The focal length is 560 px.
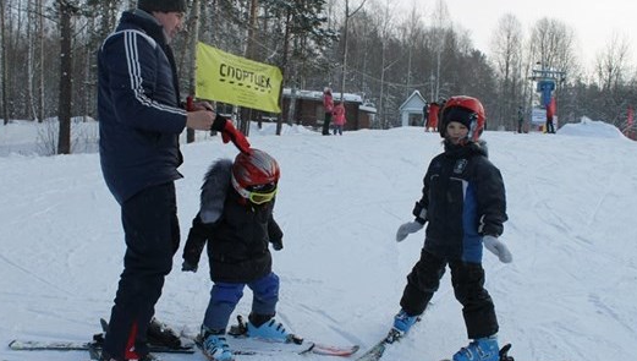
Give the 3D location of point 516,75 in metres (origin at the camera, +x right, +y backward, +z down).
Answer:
(23.45, -66.30, -12.45)

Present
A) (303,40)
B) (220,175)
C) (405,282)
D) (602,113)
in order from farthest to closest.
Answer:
(602,113)
(303,40)
(405,282)
(220,175)

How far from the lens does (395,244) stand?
629 centimetres

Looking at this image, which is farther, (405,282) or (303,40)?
(303,40)

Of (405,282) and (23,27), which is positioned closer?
(405,282)

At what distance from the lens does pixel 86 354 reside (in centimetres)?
305

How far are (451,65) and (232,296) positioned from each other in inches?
2478

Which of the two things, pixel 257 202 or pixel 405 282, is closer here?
pixel 257 202

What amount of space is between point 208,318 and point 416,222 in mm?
1471

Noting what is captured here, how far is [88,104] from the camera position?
4014 cm

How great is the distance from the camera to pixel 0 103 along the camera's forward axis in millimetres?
38463

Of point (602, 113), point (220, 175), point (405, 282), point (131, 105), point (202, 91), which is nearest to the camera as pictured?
point (131, 105)

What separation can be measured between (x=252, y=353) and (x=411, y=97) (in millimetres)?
41126

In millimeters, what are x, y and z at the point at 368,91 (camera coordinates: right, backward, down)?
(4650, -51901, -8280)

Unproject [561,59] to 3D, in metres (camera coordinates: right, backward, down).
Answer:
(29.32, -67.53, -14.58)

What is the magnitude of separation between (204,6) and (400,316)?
17.4m

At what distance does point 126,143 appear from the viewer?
98.6 inches

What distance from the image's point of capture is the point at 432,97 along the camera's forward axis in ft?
172

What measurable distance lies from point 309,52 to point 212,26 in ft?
19.8

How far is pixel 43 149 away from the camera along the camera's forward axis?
2020cm

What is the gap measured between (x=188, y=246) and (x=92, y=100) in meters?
41.1

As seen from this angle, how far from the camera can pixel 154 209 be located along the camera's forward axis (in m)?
2.57

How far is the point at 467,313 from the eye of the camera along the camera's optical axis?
10.8ft
